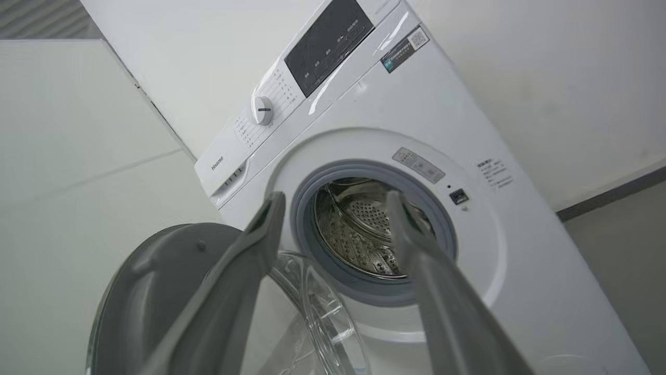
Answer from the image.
Seen from the camera, pixel [46, 75] lies at a depth of 119 centimetres.
Pixel [325, 16] has a depth from the camera of 39 centimetres.
In this image, the depth of pixel [187, 205] is roughly 135 centimetres.
Pixel [608, 176] appears at a camera distance of 78 centimetres.
The front-to-back separation from pixel [555, 340] back to pixel [44, 122] is 66 centimetres.
The range from the camera to pixel [415, 72] is 36 centimetres.
As the crow flies, pixel [555, 340] to pixel [44, 122] is 190 centimetres.
